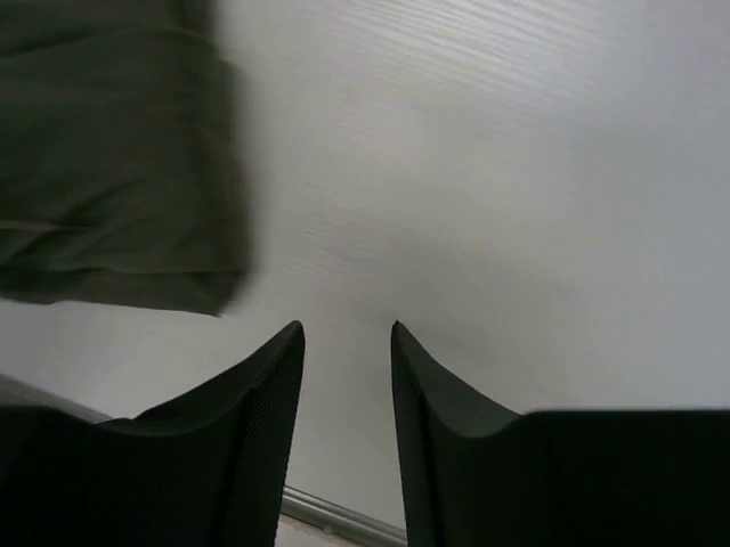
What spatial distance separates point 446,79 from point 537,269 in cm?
12.3

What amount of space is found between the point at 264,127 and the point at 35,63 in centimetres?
14.0

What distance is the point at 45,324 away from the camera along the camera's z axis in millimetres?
353

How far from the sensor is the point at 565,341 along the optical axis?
0.919 ft

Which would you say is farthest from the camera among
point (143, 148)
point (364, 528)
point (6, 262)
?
point (364, 528)

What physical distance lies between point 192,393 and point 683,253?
0.274 metres

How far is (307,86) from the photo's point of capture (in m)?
0.261

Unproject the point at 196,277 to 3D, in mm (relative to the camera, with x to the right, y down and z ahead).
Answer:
(-114, -2, 301)

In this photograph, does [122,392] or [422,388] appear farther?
[122,392]

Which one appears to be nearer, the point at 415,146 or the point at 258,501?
the point at 258,501

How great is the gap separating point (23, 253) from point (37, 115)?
9.5 cm

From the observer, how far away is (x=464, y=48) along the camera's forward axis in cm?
24.0

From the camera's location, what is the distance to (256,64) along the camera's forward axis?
262 millimetres

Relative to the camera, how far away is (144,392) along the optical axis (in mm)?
356

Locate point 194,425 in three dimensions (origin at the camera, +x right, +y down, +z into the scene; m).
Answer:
(-0.025, 0.021, 0.065)

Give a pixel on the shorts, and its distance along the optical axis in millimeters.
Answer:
(103, 148), 273 millimeters

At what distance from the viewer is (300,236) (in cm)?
29.0

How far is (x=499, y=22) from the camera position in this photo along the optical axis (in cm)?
23.4
